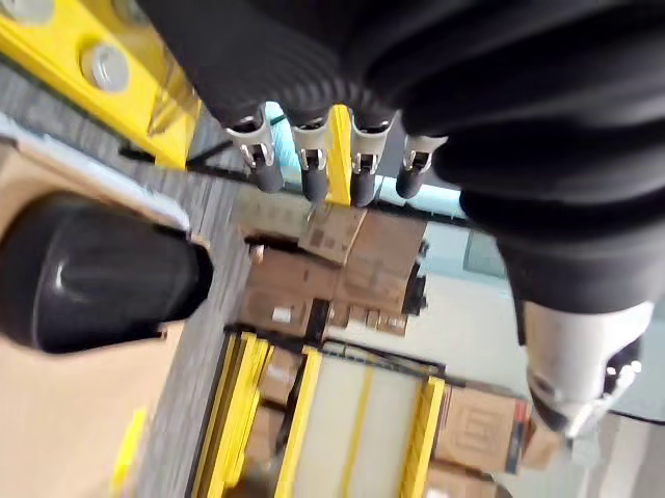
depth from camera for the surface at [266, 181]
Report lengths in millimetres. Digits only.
164
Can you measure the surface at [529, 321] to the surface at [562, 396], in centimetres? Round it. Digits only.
3
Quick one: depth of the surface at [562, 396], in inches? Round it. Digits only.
3
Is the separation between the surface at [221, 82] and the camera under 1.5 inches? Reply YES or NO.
NO
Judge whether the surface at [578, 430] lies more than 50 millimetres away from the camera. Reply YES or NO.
YES
